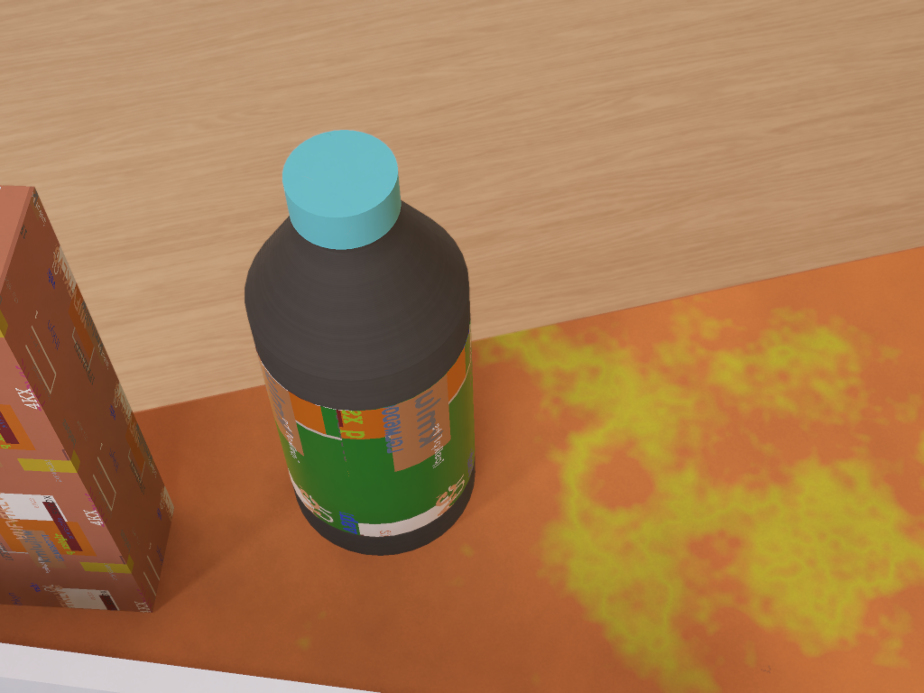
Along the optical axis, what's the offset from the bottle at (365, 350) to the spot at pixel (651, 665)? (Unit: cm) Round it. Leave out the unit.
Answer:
7
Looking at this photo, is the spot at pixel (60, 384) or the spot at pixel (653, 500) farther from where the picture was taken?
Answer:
spot at pixel (653, 500)
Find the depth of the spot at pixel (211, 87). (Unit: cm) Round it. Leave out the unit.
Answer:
148
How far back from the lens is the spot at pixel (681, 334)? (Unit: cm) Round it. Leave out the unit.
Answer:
51
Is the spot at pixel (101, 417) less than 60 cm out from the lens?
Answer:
Yes
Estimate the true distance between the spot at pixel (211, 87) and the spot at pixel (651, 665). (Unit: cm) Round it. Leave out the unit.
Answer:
116
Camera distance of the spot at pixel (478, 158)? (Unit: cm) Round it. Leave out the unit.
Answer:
141
